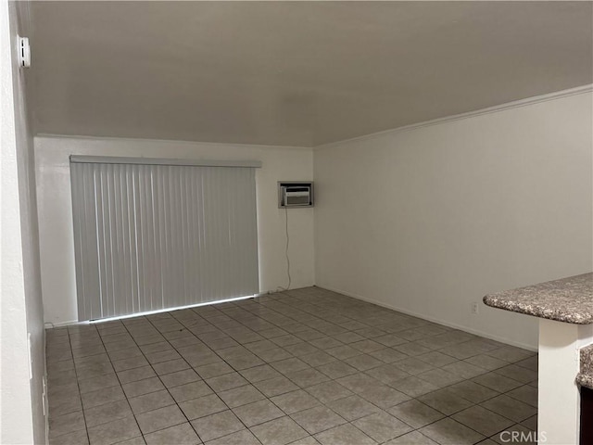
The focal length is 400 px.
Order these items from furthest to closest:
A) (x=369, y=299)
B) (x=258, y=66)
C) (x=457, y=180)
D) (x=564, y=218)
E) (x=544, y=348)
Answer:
(x=369, y=299) > (x=457, y=180) > (x=564, y=218) > (x=258, y=66) > (x=544, y=348)

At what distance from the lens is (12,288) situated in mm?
827

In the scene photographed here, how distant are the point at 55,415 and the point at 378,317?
3.53 meters

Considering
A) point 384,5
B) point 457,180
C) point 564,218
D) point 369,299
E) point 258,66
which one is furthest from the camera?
point 369,299

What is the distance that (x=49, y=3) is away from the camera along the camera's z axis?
1774mm

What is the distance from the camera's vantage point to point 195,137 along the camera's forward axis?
5.44 meters

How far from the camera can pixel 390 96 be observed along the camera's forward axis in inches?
138

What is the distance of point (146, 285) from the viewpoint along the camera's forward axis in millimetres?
5496

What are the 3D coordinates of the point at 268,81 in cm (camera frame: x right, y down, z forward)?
(-21, -105, 298)

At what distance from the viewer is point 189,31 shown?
2098mm

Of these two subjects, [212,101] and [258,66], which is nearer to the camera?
[258,66]

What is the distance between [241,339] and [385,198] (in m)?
2.61

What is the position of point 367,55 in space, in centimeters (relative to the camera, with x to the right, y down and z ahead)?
(44, -103, 249)

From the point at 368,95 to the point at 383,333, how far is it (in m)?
2.55

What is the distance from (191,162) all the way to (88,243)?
169cm

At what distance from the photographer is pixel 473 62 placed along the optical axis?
2.67 m

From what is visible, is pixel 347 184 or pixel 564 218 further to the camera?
pixel 347 184

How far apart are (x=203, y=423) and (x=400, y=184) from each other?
11.9 feet

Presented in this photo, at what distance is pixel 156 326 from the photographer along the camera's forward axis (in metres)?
4.91

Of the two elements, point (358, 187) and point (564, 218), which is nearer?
point (564, 218)

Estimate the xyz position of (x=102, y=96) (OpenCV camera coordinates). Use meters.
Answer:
(-1.60, -1.04, 3.32)

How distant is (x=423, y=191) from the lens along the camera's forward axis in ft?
15.8

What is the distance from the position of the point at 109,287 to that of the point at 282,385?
10.1 ft
